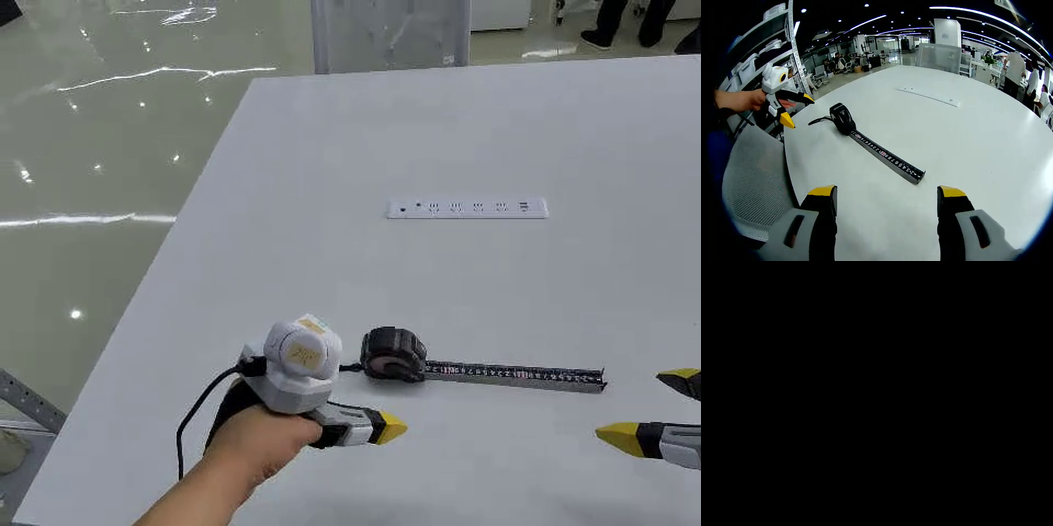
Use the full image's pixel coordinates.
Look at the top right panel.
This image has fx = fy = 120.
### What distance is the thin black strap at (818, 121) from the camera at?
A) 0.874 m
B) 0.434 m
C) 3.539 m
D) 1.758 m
B

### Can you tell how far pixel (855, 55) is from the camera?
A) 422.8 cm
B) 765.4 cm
A

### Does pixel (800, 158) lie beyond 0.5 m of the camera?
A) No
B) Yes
A

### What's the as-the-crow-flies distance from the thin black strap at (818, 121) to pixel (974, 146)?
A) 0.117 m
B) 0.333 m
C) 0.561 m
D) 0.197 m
C

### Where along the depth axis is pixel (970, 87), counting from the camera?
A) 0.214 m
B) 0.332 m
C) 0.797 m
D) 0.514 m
D

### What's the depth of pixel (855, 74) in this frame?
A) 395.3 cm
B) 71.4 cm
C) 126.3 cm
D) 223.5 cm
A

